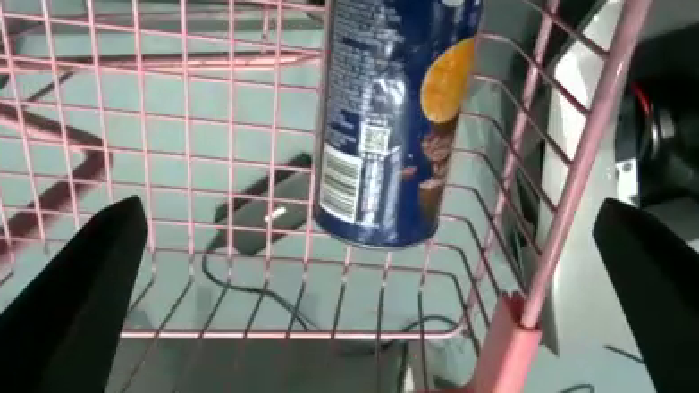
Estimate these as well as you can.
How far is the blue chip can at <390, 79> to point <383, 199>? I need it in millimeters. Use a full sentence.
The straight-line distance between the blue chip can at <390, 79> and point <383, 199> is 58 mm.
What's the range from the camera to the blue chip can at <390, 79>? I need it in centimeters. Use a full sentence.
The distance from the camera to the blue chip can at <390, 79> is 25.1 cm.
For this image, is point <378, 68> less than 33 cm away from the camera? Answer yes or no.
yes
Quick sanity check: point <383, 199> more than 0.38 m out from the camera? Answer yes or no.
no
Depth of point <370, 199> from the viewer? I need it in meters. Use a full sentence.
Point <370, 199> has a depth from the camera of 0.279 m.
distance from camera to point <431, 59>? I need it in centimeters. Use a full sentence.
Measured from the camera, point <431, 59> is 24.7 cm away.
